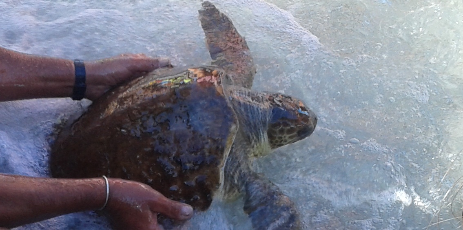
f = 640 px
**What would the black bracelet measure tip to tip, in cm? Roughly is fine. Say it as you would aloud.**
seven centimetres

